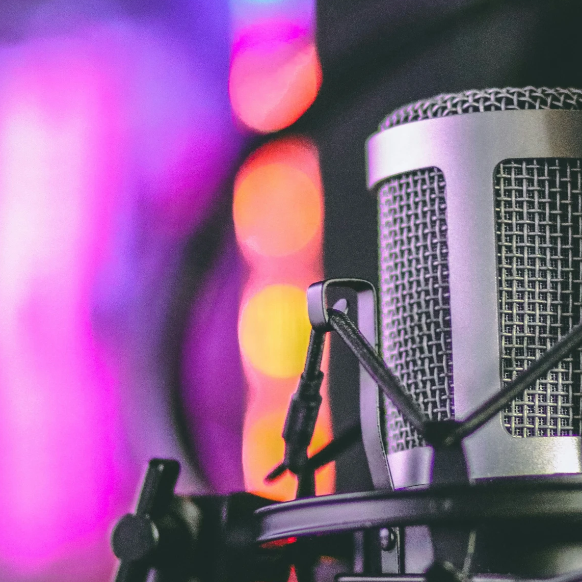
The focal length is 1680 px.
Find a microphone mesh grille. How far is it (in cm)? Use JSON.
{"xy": [416, 298], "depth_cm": 31.5}
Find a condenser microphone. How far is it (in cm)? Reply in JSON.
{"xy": [514, 270], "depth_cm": 30.7}
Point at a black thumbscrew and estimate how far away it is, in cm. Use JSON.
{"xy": [140, 538], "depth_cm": 31.3}
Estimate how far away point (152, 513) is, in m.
0.314
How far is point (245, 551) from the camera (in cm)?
31.9
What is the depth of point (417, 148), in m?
0.313
